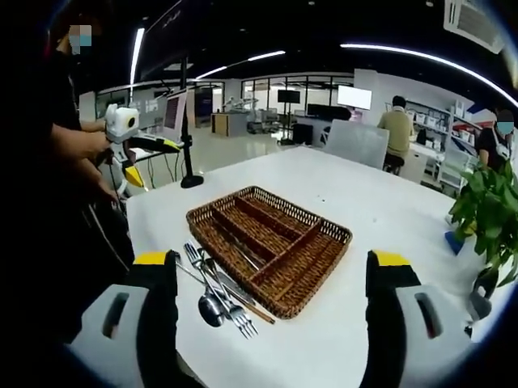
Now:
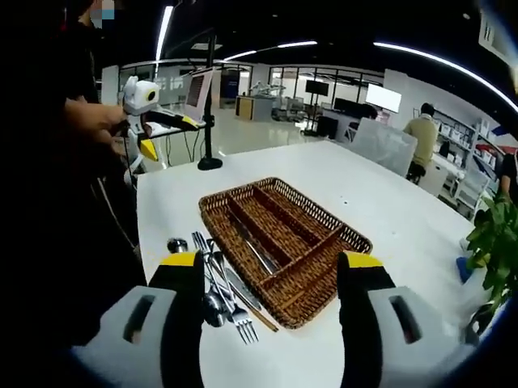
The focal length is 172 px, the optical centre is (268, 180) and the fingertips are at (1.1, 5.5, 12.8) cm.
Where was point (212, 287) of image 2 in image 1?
[207, 289]
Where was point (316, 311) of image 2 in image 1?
[307, 299]
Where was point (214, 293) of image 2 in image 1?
[210, 295]
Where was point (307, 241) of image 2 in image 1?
[289, 238]
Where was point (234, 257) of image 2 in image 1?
[223, 260]
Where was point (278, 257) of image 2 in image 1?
[264, 256]
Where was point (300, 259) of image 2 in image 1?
[284, 254]
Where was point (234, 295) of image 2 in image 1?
[229, 294]
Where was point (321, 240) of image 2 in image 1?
[302, 235]
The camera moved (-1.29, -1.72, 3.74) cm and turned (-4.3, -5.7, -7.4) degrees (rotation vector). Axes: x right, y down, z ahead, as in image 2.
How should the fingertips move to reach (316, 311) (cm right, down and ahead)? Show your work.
In image 1: (307, 299)
Lens distortion: too large to triangulate
Depth ≈ 18.9 cm
Right of the camera ≈ 7.1 cm
Down from the camera ≈ 19.3 cm
From the fingertips = (right, down, depth) - fingertips = (7.1, 19.3, 18.9) - (1.1, 5.5, 12.8) = (6.0, 13.8, 6.1) cm
Is that point where the fingertips would close? no
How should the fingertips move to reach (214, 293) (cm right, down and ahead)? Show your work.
In image 1: (210, 295)
Lens distortion: significant, but it mostly cancels in the depth
Without the rotation = (210, 295) rotated by (4.3, 5.7, 7.4) degrees = (218, 267)
Parallax in y = 267 - 293 = -26 px
Pixels from centre = 267 - 180 = 87 px
Depth = (focal length * move down - pixels from centre * move ahead) / parallax = (172 * (-1.72) - 87 * 3.74) / (-26) = (-295.84 - 325.38) / (-26) = -621.22 / (-26) = 23.9 cm
Right of the camera ≈ -9.4 cm
Down from the camera ≈ 19.8 cm
From the fingertips = (right, down, depth) - fingertips = (-9.4, 19.8, 23.9) - (1.1, 5.5, 12.8) = (-10.5, 14.3, 11.1) cm
Is that point where the fingertips would close? no
